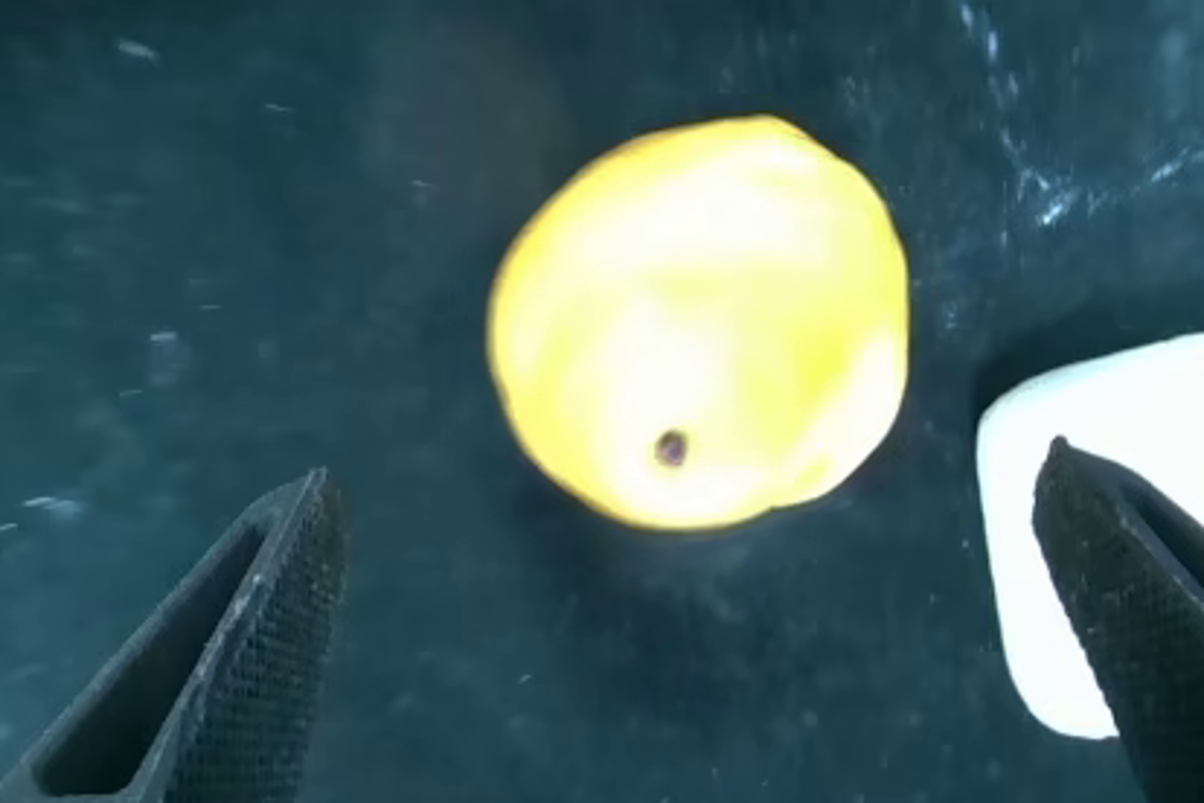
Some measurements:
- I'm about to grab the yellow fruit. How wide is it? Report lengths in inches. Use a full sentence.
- The physical width of the yellow fruit comes out to 2.6 inches.
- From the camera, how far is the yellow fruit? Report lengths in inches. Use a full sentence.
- The camera is separated from the yellow fruit by 4.9 inches.
